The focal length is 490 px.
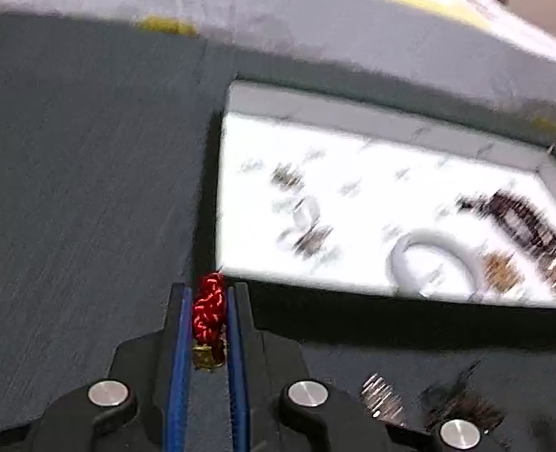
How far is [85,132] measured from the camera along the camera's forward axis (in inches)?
12.91

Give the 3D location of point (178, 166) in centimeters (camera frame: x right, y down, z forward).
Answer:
(-6.8, -4.1, 32.6)

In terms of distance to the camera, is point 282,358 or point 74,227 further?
point 74,227

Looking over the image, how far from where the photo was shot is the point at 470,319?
25.8cm

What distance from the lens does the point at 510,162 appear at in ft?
1.452

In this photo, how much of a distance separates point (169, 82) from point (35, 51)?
15.8 cm

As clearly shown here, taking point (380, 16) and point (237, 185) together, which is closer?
point (237, 185)

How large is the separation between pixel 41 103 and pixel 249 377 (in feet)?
1.100

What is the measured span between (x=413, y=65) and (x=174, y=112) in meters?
0.377

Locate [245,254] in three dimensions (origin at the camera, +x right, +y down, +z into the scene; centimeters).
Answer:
(-1.8, 1.7, 28.0)

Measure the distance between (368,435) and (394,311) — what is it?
18.2 centimetres

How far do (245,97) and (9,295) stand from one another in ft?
0.804

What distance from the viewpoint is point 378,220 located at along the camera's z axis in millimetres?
335

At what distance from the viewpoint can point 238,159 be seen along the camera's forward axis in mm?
347

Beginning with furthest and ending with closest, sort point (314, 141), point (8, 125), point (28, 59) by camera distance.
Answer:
point (28, 59)
point (314, 141)
point (8, 125)

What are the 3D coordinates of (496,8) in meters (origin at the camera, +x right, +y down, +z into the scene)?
(0.468, -0.430, 0.865)

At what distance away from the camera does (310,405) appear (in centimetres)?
7.6

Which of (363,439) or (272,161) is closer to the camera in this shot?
(363,439)

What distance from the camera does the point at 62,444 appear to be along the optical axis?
6.1cm

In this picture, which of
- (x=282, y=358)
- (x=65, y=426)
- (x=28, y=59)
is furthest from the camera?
(x=28, y=59)

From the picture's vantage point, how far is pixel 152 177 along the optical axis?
312mm

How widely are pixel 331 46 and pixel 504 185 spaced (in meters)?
0.298

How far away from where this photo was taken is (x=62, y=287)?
0.754ft
